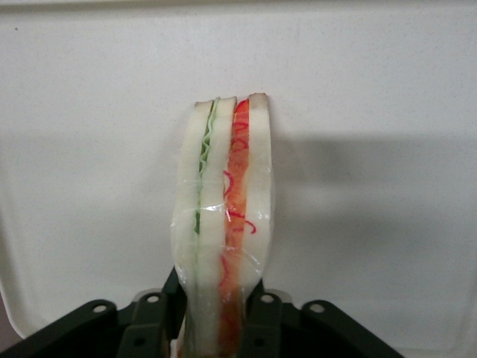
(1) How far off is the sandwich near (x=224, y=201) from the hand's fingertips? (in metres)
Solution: Around 0.054 m.
